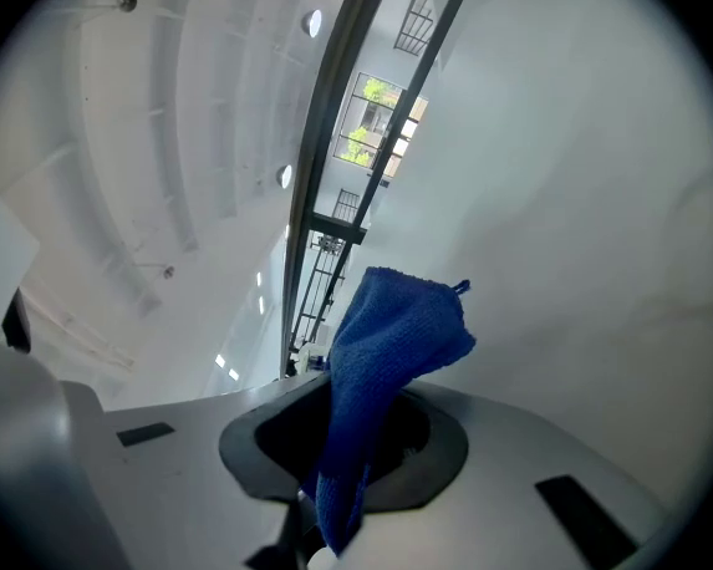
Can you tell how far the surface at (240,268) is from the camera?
About 3.879 meters.
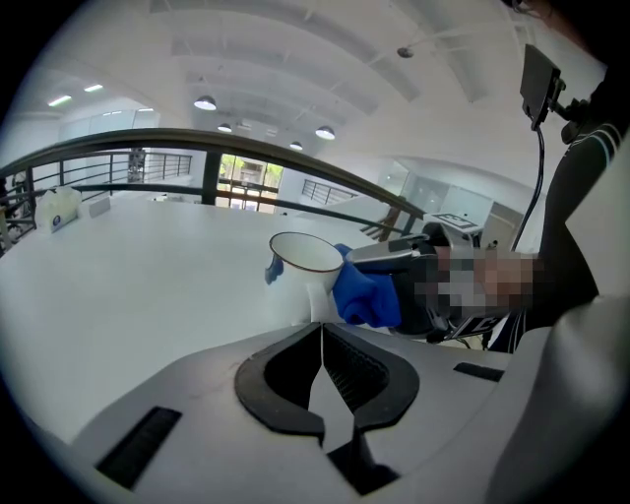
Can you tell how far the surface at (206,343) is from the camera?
About 0.125 meters.
